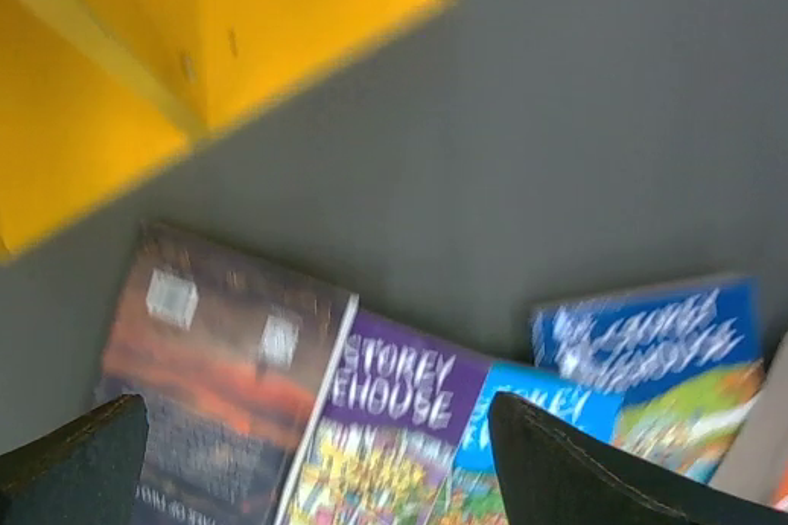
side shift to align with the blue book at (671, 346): Right 22.0 cm
